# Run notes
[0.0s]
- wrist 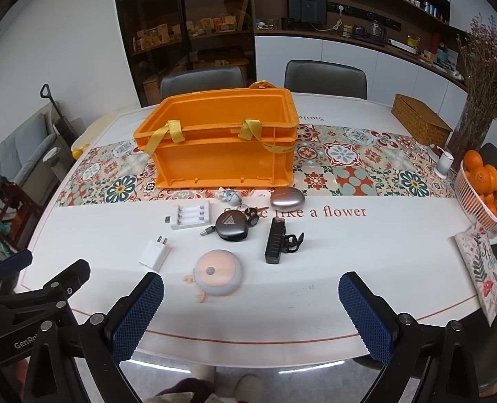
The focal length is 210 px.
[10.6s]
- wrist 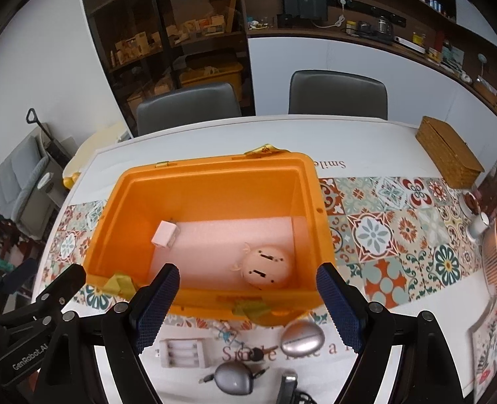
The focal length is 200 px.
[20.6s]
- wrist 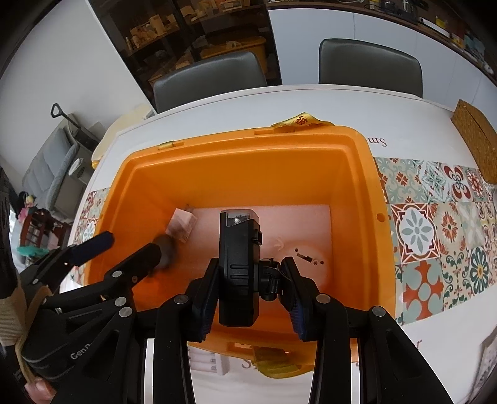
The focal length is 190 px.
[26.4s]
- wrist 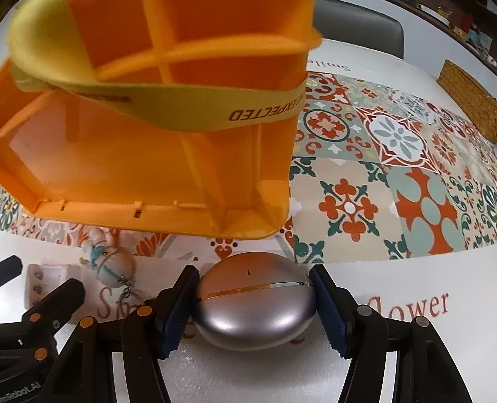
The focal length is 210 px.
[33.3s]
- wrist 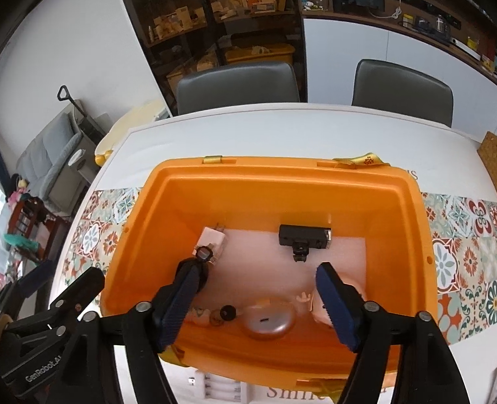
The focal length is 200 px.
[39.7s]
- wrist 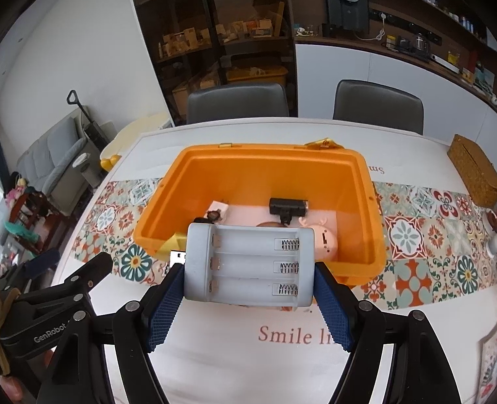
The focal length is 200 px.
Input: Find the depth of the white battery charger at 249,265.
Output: 110 mm
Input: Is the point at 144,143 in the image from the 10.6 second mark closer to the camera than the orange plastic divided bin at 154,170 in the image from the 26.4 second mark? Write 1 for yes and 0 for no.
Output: 0
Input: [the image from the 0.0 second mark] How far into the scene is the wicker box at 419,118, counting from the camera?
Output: 510 mm
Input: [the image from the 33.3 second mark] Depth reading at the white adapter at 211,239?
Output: 284 mm
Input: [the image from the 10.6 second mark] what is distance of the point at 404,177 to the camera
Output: 412 mm
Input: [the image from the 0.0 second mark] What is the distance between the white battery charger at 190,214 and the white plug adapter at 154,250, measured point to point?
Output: 98 mm
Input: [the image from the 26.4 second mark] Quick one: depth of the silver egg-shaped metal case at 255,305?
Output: 85 mm
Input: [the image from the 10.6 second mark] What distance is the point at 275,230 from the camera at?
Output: 347 mm
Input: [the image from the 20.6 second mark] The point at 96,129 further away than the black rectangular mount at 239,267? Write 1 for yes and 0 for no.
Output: 1
